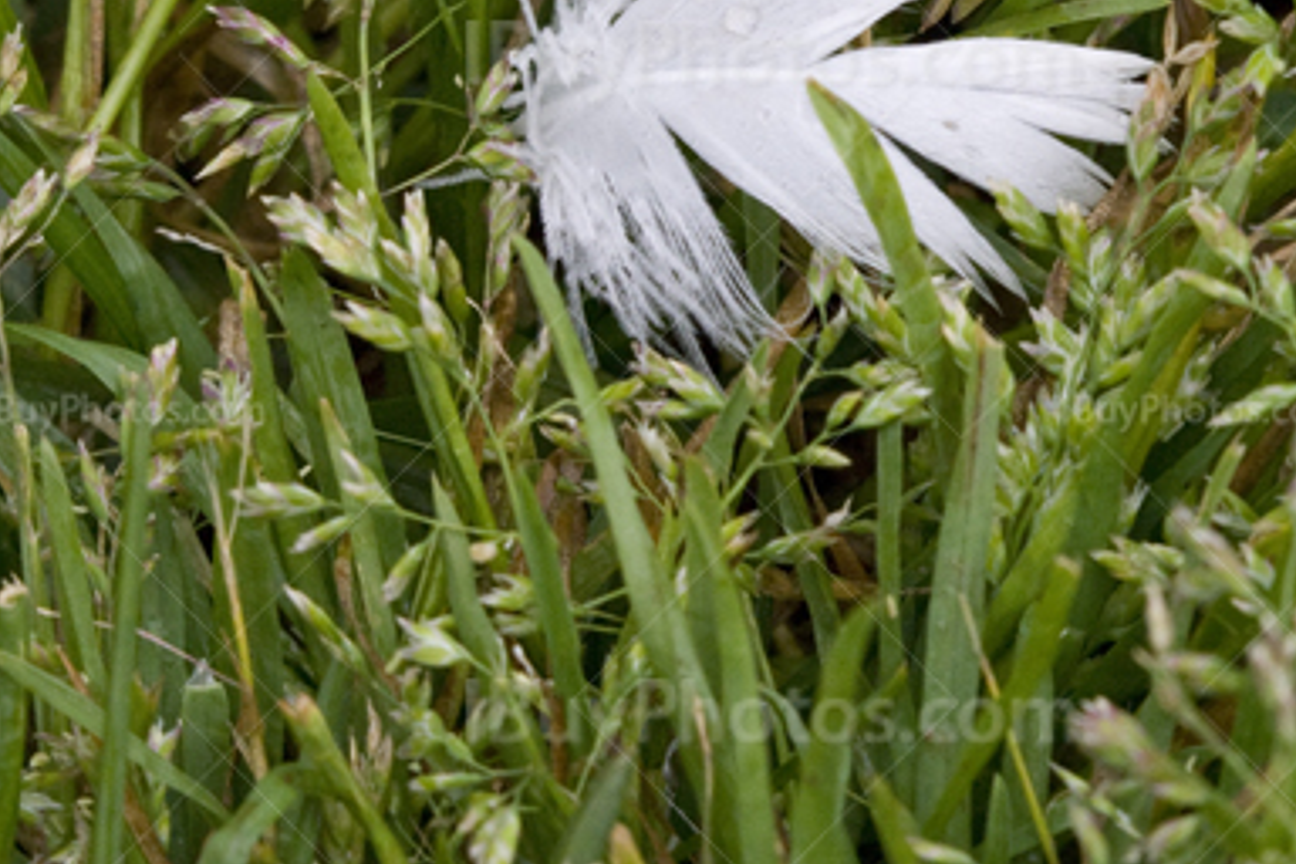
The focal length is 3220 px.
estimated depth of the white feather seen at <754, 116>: 9.8in.
